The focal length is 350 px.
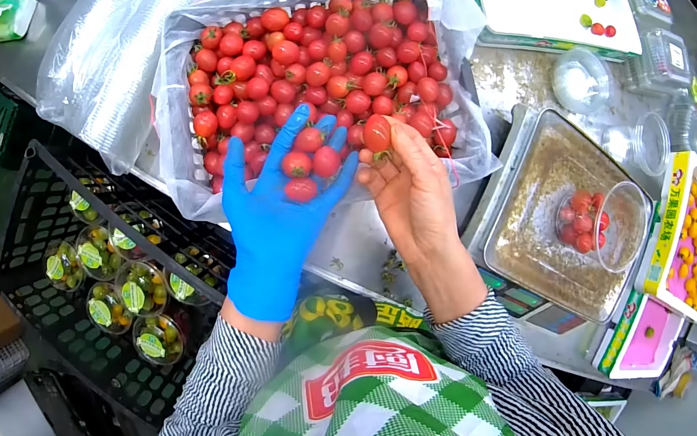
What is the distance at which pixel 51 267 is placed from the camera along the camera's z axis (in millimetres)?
533

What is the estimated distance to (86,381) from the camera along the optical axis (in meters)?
0.46

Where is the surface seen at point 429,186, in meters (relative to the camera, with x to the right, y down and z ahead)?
(0.067, -0.025, 0.282)

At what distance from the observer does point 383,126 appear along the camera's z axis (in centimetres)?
29.7

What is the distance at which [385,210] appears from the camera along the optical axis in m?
0.33

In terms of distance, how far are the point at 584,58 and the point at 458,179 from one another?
39.3 centimetres

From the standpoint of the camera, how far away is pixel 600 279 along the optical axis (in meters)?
0.47

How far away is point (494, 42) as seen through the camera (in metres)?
0.47

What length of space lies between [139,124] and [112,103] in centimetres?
5.3

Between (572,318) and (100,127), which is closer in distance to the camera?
(100,127)

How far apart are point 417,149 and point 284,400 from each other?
0.24 meters

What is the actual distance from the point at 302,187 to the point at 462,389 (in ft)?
0.73

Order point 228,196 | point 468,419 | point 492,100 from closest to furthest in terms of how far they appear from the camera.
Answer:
point 468,419 < point 228,196 < point 492,100

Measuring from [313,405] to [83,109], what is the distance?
45.3 cm

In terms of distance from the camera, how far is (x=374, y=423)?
17.6 cm

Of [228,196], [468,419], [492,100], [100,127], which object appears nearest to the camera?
[468,419]

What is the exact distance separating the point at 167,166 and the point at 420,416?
348mm

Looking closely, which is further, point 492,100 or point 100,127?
point 492,100

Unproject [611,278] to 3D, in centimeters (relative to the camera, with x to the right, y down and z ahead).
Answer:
(46.6, 12.2, 47.9)

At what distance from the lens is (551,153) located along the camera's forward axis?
43.5cm

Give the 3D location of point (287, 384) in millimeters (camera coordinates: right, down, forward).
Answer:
(-51, 151, 282)

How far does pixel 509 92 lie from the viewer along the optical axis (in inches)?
20.72

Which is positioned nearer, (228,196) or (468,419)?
(468,419)
